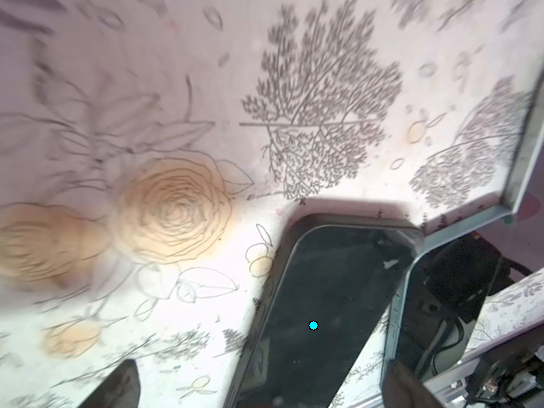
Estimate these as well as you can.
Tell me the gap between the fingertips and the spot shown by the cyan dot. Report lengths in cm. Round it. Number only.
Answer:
6
